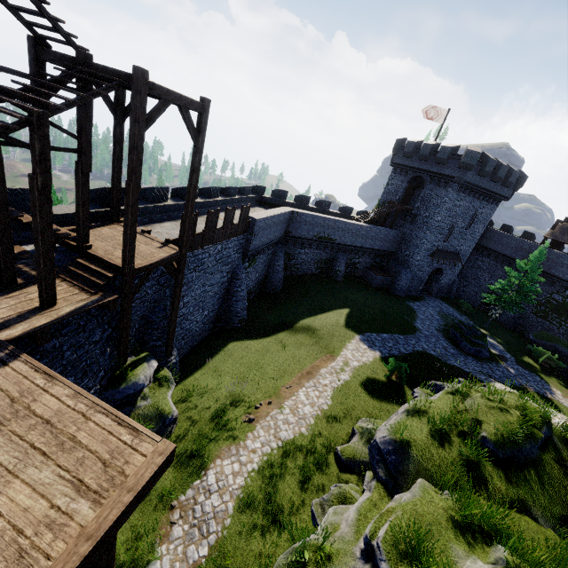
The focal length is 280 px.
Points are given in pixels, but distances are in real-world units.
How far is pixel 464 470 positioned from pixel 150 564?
987 centimetres

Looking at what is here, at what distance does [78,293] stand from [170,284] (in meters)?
5.61

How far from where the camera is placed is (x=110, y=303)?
9.37 m

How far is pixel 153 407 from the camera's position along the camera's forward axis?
12328mm

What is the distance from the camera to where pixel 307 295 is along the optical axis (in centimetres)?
2916

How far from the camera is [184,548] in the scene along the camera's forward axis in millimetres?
8945

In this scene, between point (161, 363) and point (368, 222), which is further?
point (368, 222)

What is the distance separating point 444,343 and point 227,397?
20604mm

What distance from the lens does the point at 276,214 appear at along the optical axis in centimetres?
2400

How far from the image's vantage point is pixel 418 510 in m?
7.07

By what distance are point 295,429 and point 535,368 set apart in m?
27.4

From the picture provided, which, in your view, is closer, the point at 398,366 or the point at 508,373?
the point at 398,366

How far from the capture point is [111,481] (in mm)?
4898

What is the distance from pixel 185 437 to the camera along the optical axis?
41.5ft

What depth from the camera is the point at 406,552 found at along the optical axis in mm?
6125

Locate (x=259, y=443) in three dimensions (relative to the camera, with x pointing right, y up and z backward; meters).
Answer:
(-1.06, -6.95, -12.39)

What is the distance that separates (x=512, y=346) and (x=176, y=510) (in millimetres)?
34908

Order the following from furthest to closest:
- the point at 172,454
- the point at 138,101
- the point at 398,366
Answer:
1. the point at 398,366
2. the point at 138,101
3. the point at 172,454

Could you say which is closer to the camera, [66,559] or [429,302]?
[66,559]

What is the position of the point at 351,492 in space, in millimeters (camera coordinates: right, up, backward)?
(2264, -7030, -9594)

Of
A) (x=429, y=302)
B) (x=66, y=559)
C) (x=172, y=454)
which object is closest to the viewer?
(x=66, y=559)

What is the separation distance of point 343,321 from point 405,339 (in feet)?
18.3

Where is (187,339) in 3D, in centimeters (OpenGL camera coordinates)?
(-646, -372, -1906)
